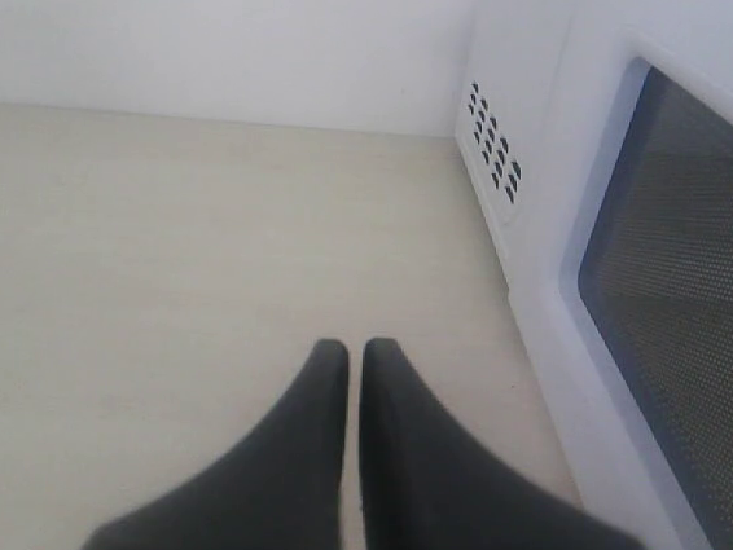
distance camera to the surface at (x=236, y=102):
63.1 cm
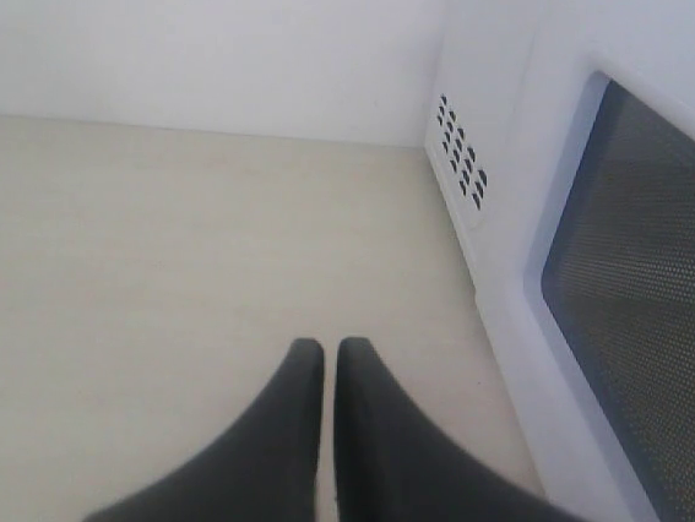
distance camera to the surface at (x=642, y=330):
25.2 cm
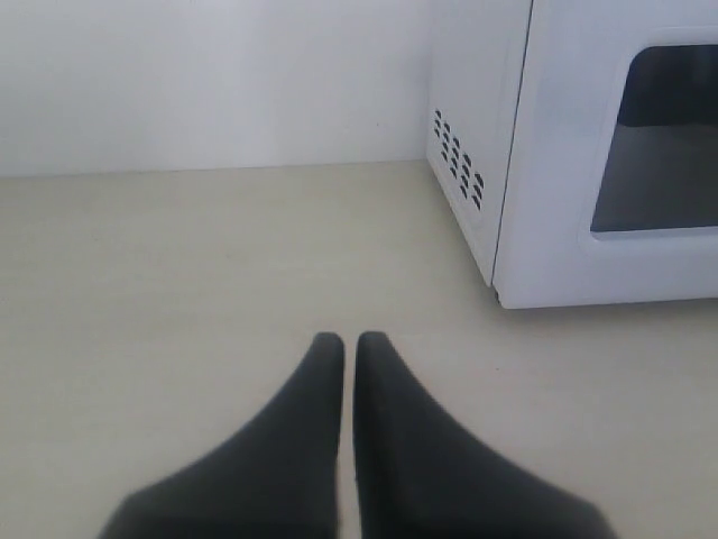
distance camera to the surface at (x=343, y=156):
65.7 cm
